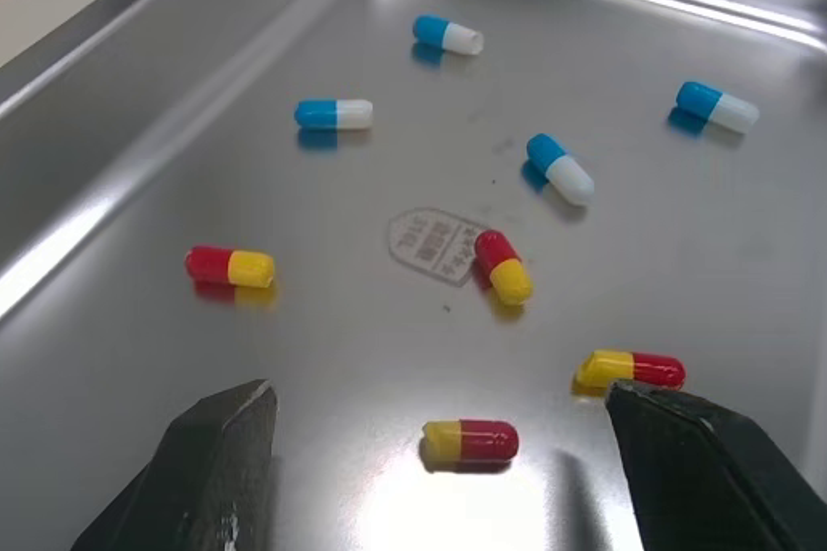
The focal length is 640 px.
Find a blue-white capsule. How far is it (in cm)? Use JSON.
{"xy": [315, 114], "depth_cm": 16.1}
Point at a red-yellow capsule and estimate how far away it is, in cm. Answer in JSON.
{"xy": [604, 367], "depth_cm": 11.9}
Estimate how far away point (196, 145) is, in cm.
16.2
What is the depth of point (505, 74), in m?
0.181
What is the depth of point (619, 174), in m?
0.158
